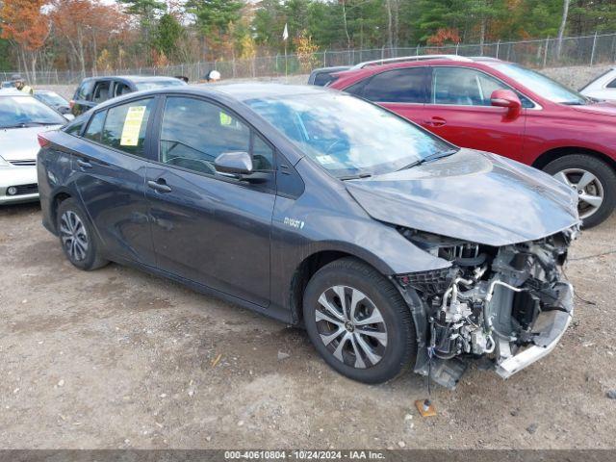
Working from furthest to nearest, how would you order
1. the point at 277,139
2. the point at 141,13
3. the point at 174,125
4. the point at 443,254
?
the point at 141,13 → the point at 174,125 → the point at 277,139 → the point at 443,254

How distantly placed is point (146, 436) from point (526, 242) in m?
2.25

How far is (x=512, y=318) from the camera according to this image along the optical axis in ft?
9.34

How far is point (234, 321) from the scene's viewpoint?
12.8 ft

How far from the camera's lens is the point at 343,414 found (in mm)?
2832

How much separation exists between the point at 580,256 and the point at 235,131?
342 cm

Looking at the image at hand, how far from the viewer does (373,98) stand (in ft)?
22.5

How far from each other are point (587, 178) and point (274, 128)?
3681 mm

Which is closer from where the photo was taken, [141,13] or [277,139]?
[277,139]

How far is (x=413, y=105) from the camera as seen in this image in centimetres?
654

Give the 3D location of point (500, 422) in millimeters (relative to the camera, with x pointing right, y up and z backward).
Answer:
(1013, -1003, -2742)

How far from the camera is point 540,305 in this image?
2.89 metres

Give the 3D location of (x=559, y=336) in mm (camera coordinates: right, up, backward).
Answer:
(1365, -572, -2834)

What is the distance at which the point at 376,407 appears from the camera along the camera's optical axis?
113 inches

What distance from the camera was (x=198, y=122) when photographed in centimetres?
373

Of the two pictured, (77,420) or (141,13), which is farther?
(141,13)

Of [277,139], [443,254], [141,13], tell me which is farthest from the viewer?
[141,13]

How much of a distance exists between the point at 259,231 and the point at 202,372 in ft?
3.10

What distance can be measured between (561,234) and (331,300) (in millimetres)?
1419

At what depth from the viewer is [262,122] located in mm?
3381

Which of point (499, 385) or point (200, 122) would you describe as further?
point (200, 122)

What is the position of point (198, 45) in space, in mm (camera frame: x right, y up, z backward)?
(-10519, 17841, -50312)

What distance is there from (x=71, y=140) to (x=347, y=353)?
334 cm
